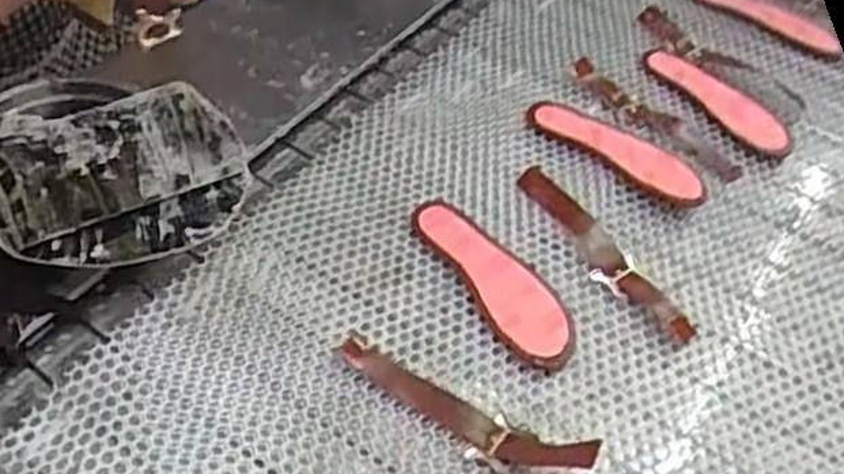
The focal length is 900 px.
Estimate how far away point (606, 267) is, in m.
0.961
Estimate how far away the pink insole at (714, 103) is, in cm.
115.8
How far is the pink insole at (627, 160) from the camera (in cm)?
106.9
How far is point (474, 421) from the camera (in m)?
0.784
